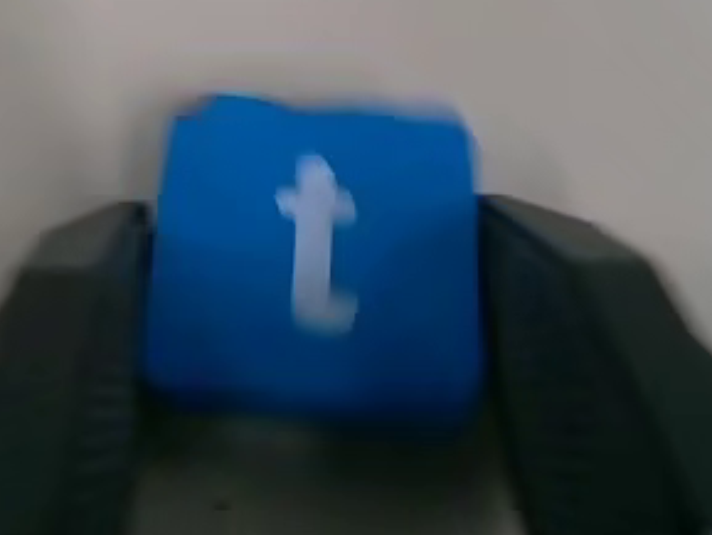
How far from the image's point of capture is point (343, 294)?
0.299 ft

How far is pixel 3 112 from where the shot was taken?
10.4 centimetres

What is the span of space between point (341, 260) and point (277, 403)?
0.047 ft

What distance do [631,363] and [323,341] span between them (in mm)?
29

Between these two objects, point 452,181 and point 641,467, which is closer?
point 641,467

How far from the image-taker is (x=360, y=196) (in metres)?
0.094

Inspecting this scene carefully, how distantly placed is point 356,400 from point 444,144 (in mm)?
27

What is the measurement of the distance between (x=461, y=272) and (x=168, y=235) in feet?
0.091

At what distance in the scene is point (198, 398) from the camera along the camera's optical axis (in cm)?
8.8

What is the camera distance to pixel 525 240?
0.087 m

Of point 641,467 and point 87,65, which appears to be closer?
point 641,467

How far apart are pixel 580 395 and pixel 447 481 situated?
0.089 feet

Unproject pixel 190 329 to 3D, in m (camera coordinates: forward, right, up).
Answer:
(0.089, -0.015, -0.006)

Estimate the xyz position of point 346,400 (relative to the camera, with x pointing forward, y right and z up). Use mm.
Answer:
(89, -1, -12)

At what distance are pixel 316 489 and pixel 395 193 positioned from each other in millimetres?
30

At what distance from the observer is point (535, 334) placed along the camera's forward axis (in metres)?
0.083

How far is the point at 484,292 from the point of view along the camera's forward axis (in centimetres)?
9.5

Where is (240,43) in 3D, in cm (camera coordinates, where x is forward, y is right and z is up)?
(11.0, -1.3, 2.6)

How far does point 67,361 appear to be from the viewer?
0.068 m

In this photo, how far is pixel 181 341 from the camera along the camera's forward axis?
0.089 m
